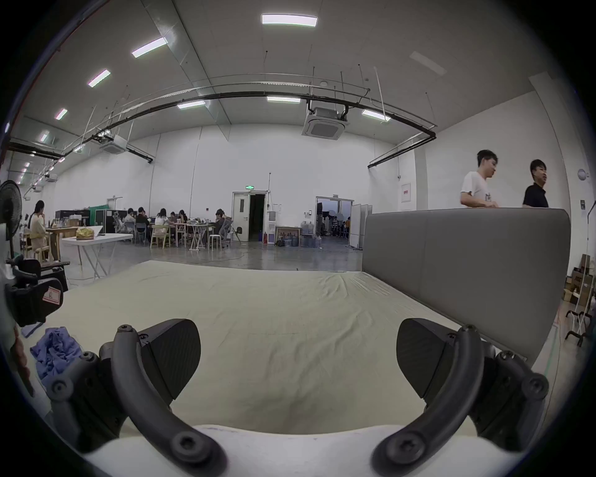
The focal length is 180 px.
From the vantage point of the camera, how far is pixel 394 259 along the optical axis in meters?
1.063

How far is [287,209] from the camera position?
24.081 ft

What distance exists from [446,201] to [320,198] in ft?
18.107

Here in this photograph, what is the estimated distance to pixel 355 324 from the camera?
0.635 m

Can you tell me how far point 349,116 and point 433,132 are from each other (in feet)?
11.933

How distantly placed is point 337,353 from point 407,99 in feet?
22.469

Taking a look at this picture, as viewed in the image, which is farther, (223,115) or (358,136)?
(358,136)

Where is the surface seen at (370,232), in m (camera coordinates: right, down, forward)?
(0.603, -0.053, 1.396)

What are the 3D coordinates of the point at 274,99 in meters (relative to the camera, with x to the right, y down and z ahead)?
(-0.802, -4.872, 4.907)

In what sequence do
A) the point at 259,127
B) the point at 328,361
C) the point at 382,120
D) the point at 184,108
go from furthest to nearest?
the point at 259,127 → the point at 382,120 → the point at 184,108 → the point at 328,361

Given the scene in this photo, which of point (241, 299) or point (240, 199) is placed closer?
point (241, 299)

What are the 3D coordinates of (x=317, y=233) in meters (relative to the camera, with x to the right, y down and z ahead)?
(0.874, -0.220, 7.972)

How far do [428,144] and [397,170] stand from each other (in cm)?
214.2

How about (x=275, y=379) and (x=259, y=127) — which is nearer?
(x=275, y=379)

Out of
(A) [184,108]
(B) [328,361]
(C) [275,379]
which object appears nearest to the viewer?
(C) [275,379]

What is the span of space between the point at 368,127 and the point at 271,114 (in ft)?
13.962

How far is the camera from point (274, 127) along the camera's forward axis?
22.550 feet

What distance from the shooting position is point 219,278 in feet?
3.574

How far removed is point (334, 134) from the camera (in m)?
4.031

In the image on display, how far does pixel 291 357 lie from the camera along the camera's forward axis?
1.454 feet

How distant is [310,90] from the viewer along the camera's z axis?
4123mm

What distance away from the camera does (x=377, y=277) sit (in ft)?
4.097

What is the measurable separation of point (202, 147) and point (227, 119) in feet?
5.619
